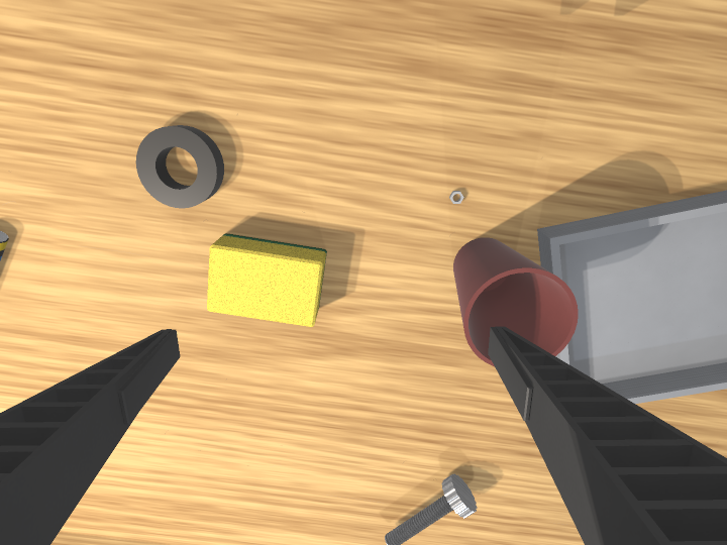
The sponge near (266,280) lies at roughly 14.3 inches from the camera.
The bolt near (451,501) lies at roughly 17.3 inches from the camera.
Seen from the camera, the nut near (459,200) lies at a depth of 14.6 inches.
